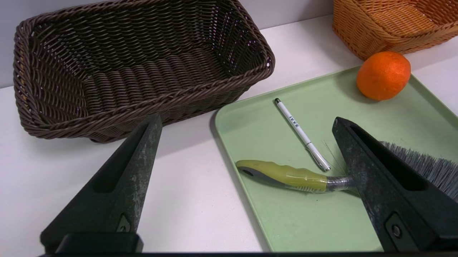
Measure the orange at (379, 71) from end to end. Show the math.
Physical size: about 7.2 cm
Edge pixels: (367, 59), (400, 91)
Size in the image = sqrt((400 - 367)^2 + (91 - 59)^2) = 46 px
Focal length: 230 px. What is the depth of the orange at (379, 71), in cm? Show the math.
Depth = focal length * physical size / size in the image = 230 * 7.2 / 46 = 36.0 cm
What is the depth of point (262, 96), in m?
0.38
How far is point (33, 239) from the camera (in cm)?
26.7
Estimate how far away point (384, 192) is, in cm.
8.2
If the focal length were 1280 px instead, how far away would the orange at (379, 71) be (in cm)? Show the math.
Depth = focal length * physical size / size in the image = 1280 * 7.2 / 46 = 200.3 cm
